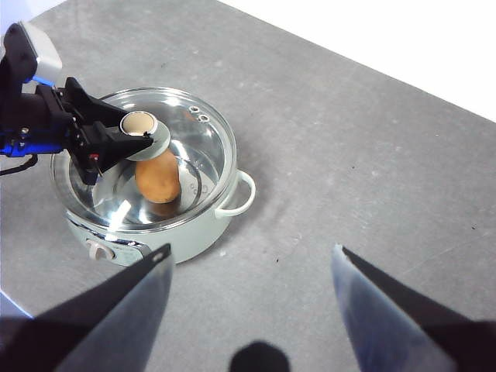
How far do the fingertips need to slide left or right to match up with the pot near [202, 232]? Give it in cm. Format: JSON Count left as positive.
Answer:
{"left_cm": 6.8}
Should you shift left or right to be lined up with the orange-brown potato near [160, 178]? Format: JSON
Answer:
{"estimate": "left"}
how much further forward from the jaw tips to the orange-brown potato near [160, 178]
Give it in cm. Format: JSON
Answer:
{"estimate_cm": 34.2}
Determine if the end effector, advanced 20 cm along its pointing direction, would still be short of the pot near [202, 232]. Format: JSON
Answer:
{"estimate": true}
